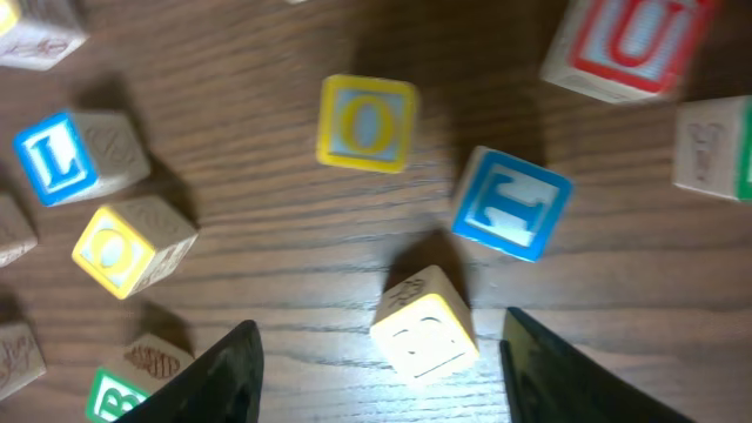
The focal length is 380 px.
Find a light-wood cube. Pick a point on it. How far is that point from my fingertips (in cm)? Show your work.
Where the fingertips would meet: pixel (371, 349), depth ≈ 9.5 cm
Light-wood cube: pixel (21, 363), depth ≈ 20.4 cm
Forward = object depth - fingertip depth = 20.4 - 9.5 = 10.9 cm
Right of the fingertips ≈ -18.9 cm
Down from the fingertips ≈ 4.8 cm
Total distance = √(forward² + right² + down²) = √(10.9² + (-18.9)² + 4.8²) = 22.3 cm
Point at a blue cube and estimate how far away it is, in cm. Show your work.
Position in the image: (512, 194)
Opposite edges: (492, 248), (526, 162)
Span in the image = √((526 - 492)² + (248 - 162)²) = 92 px
True span ≈ 3.0 cm
Distance = focal length · true span / span in the image = 380 · 3.0 / 92 = 12.4 cm
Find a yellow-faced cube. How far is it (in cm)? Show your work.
Position in the image: (421, 328)
Opposite edges: (395, 287), (453, 371)
Span in the image = √((453 - 395)² + (371 - 287)²) = 102 px
True span ≈ 3.9 cm
Distance = focal length · true span / span in the image = 380 · 3.9 / 102 = 14.5 cm
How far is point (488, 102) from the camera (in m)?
0.15
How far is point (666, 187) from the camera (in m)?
0.14
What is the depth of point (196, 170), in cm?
17.5
